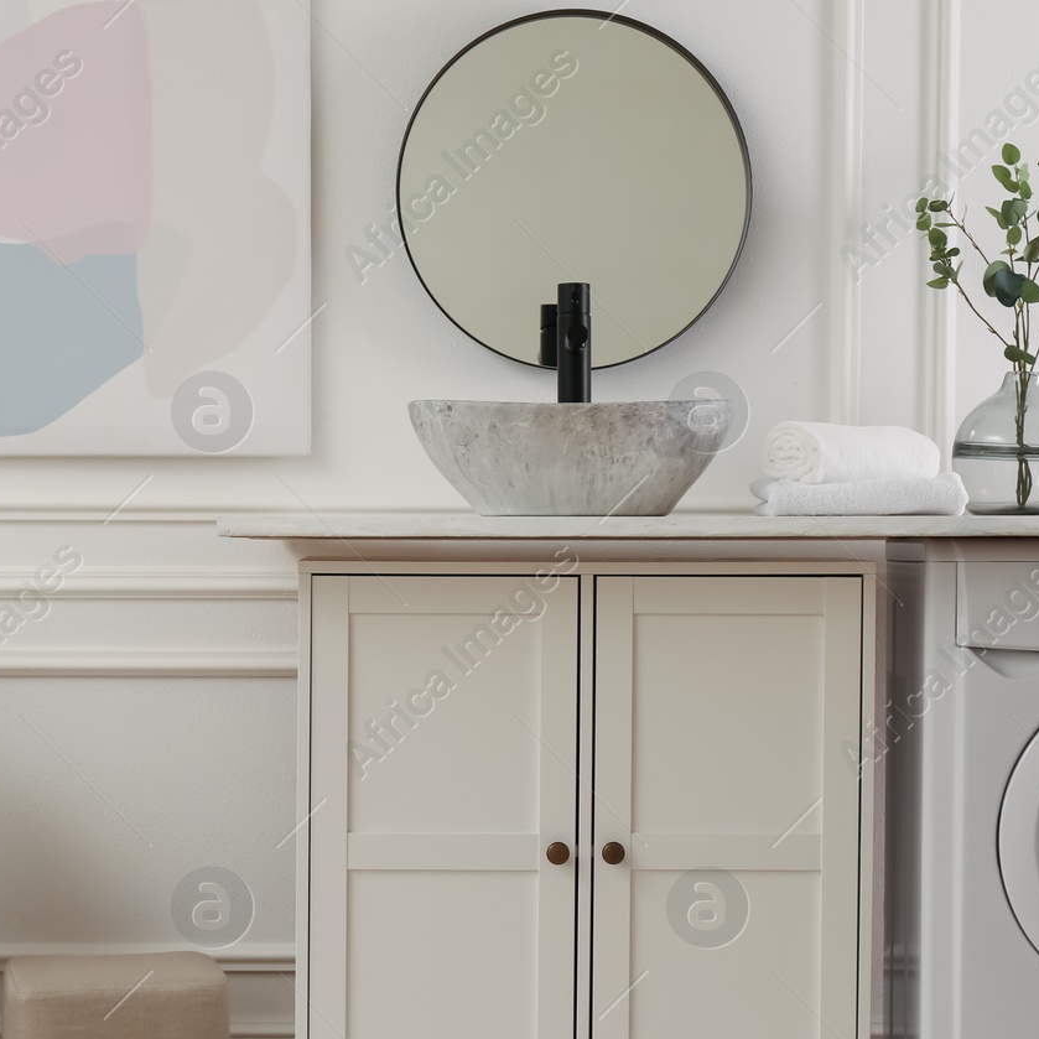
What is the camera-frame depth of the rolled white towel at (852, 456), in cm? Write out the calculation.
Edges: (763, 451), (939, 458)
Actual size parallel to the image plane ≈ 23.7 cm
Size in pixels = √((939 − 763)² + (458 − 451)²) = 176 px
Focal length ≈ 1510 px
Distance from the camera = focal length × actual size / size in pixels = 1510 × 23.7 / 176 = 203.3 cm
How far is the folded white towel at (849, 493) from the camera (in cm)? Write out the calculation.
Edges: (758, 495), (966, 493)
Actual size parallel to the image plane ≈ 27.6 cm
Size in pixels = √((966 − 758)² + (495 − 493)²) = 208 px
Distance from the camera = focal length × actual size / size in pixels = 1510 × 27.6 / 208 = 200.4 cm
